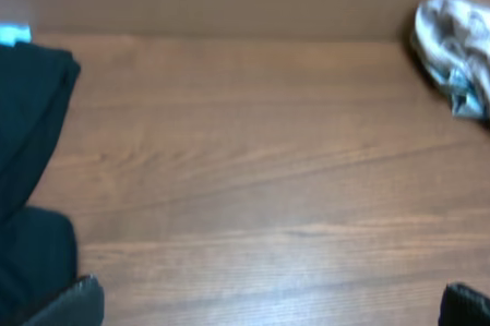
Horizontally, the black garment near (0, 245) is offset from the gripper to the left.
Ignoring sideways offset, the black garment near (0, 245) is ahead of the fingertips along the gripper's axis by 20.7 cm.
